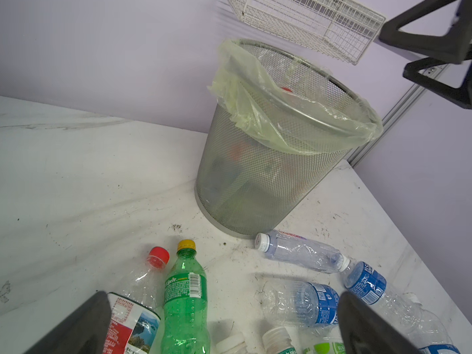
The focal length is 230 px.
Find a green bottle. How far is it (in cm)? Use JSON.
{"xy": [185, 313], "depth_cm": 29.3}
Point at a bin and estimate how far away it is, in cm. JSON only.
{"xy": [257, 181], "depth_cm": 35.8}
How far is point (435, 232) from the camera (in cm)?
67.8
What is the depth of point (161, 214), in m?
0.441
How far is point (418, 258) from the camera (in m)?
0.639
